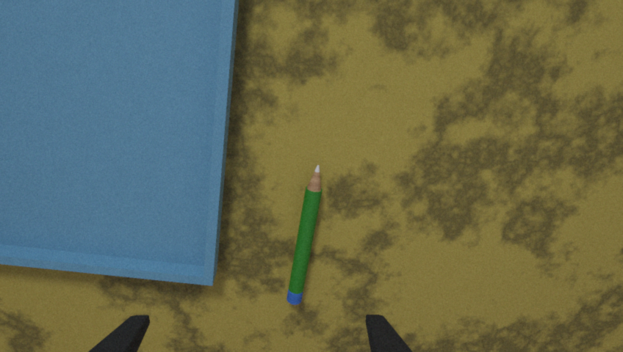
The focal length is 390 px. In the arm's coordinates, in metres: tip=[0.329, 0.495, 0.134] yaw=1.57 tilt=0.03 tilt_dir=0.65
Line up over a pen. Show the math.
Pen: pixel (305, 238)
Going straight down, the gripper lands at: (271, 209)
Error right in the image ~ 0.019 m
Error up in the image ~ -0.014 m
Image right, in the arm's axes = (cos(yaw), sin(yaw)) = (cos(1.57), sin(1.57)) = (0.001, 1.000)
Image up, in the arm's axes = (-sin(yaw), cos(yaw)) = (-1.000, 0.001)
Move = error right * image right + error up * image up = 0.019 * (0.001, 1.000) + (-0.014) * (-1.000, 0.001) = (0.014, 0.019) m
New position = tip + move = (0.329, 0.495) + (0.014, 0.019) = (0.343, 0.514) m
Length of the move = sqrt(0.014**2 + 0.019**2) = 0.024 m
Already lined up (within 0.02 m)? 0.024 >= 0.02, so no
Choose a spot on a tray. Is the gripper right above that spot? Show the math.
Tray: pixel (114, 135)
Going straight down, the gripper lands at: (271, 209)
Error right in the image ~ -0.079 m
Error up in the image ~ 0.045 m
Image right, in the arm's axes = (cos(yaw), sin(yaw)) = (cos(1.57), sin(1.57)) = (0.001, 1.000)
Image up, in the arm's axes = (-sin(yaw), cos(yaw)) = (-1.000, 0.001)
Move = error right * image right + error up * image up = -0.079 * (0.001, 1.000) + 0.045 * (-1.000, 0.001) = (-0.045, -0.079) m
New position = tip + move = (0.329, 0.495) + (-0.045, -0.079) = (0.284, 0.416) m
Length of the move = sqrt((-0.045)**2 + (-0.079)**2) = 0.091 m
Lined up (within 0.02 m)? 0.091 >= 0.02, so no
